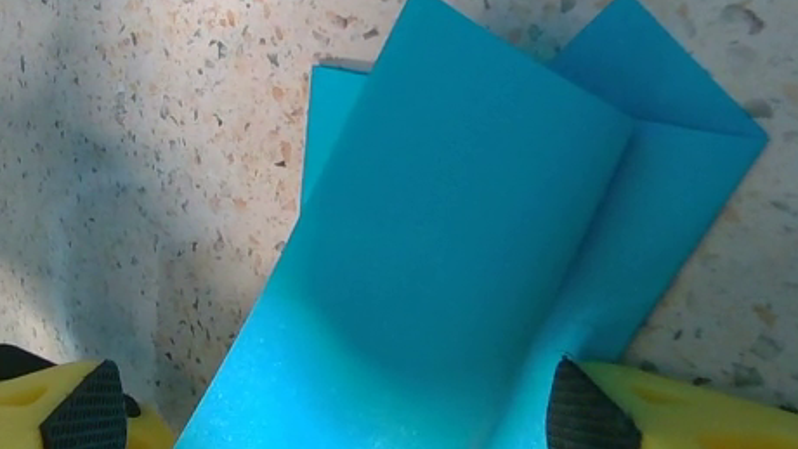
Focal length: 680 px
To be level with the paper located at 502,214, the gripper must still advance 5mm.
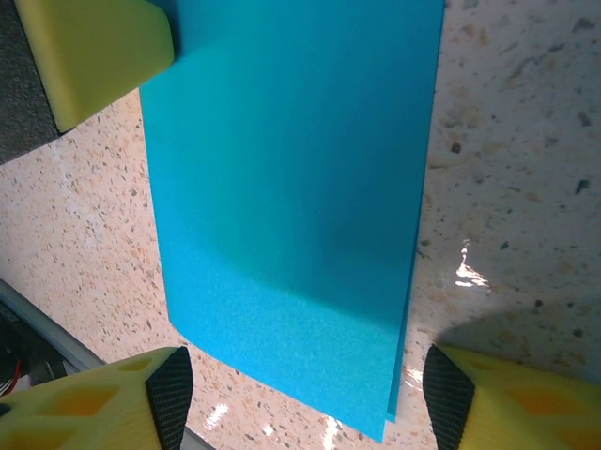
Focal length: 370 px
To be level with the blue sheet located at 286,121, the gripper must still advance 28mm.
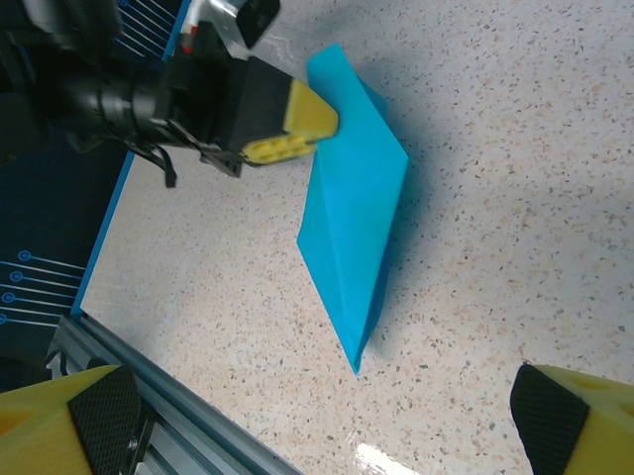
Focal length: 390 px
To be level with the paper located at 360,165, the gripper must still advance 175mm.
